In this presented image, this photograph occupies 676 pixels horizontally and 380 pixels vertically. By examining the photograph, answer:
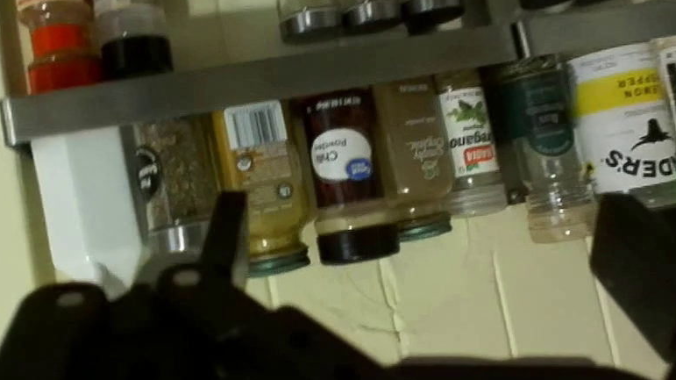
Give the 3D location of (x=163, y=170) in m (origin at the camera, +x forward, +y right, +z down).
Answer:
(0.364, -0.101, -0.011)

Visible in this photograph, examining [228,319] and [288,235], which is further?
[288,235]

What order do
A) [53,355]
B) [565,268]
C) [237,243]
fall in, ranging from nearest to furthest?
[53,355] → [237,243] → [565,268]

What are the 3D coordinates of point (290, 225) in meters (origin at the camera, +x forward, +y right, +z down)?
(0.395, -0.029, 0.022)

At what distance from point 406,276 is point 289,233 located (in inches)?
4.37

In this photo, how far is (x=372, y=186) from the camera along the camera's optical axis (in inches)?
15.43

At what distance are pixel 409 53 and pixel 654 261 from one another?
0.27 meters

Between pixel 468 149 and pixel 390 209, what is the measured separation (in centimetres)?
7.3

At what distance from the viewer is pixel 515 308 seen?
0.49 meters

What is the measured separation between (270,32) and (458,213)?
0.598 ft

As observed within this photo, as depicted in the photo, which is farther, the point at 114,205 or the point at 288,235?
the point at 288,235

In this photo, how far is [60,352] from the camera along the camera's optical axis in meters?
0.09

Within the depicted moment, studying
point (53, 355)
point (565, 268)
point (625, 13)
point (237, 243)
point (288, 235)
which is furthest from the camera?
point (565, 268)

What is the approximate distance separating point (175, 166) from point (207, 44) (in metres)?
0.12

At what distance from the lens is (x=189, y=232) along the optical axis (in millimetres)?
364

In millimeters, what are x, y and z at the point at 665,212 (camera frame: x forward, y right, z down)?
(461, 224, 15)

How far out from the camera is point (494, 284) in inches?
19.08

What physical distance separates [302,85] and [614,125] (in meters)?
0.22

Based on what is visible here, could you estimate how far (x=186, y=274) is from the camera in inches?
4.53

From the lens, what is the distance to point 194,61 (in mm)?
437

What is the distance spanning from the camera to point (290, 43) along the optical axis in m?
0.45

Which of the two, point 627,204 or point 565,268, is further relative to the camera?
point 565,268

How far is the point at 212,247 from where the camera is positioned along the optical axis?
5.05 inches
